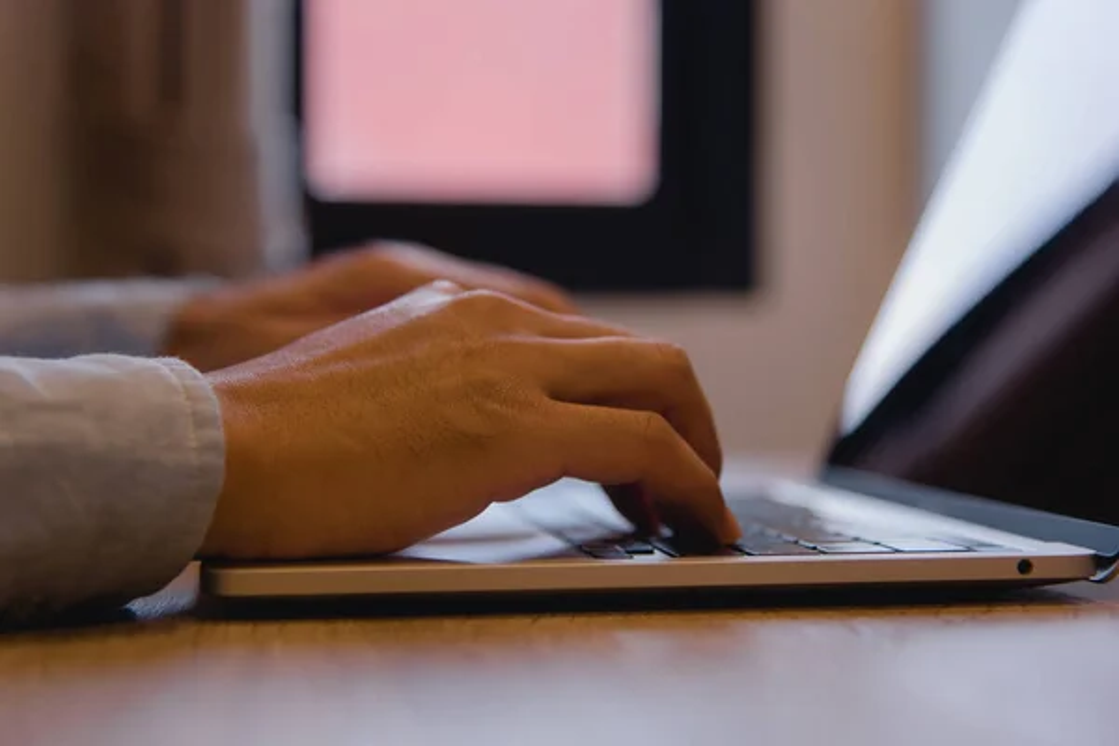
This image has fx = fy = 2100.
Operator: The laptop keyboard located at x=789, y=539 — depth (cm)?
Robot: The camera is 49.5 centimetres from the laptop keyboard located at x=789, y=539.
